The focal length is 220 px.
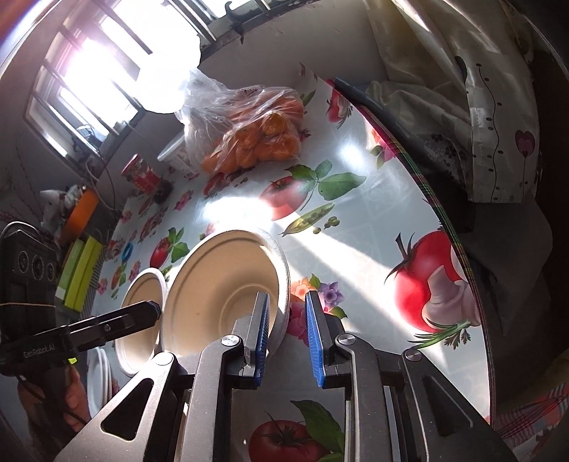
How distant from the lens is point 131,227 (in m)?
0.56

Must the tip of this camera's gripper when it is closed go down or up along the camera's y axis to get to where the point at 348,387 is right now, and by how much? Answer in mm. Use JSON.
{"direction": "down", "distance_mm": 21}

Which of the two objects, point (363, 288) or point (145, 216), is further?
point (145, 216)

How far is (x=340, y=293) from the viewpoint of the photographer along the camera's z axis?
0.16 m

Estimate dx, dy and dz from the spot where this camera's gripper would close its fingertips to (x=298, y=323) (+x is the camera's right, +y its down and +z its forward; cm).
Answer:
(1.0, 2.7, 3.1)

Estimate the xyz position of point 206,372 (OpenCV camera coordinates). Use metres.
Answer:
(-0.025, 0.043, 0.059)

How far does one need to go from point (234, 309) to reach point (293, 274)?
2.56 inches

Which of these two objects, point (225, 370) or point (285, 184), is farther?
point (285, 184)

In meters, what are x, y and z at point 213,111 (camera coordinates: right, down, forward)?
(-0.113, -0.208, 0.291)

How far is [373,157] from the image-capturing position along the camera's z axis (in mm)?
187

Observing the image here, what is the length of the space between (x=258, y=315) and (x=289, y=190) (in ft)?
0.58

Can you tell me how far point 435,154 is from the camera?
11.33 inches

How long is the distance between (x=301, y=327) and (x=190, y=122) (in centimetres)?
34.8

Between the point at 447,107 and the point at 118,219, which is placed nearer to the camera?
the point at 447,107

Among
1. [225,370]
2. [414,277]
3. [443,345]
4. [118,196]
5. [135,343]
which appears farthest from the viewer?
[118,196]

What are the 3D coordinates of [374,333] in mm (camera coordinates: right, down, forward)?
(60, 61, 128)

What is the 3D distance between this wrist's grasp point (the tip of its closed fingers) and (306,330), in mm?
42

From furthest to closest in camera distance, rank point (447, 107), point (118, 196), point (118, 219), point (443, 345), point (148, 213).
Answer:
point (118, 219) → point (118, 196) → point (148, 213) → point (447, 107) → point (443, 345)

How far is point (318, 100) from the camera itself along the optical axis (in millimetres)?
315

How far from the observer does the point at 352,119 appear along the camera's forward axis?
8.73 inches

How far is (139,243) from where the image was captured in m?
0.44

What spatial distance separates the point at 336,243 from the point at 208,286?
0.12 m

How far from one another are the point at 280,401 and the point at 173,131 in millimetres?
646

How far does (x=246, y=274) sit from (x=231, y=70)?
1.573 ft

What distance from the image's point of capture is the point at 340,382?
70mm

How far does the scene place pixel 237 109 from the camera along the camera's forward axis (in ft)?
0.96

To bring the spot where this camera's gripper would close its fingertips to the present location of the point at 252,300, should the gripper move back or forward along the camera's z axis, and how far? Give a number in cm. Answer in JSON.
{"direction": "forward", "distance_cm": 6.1}
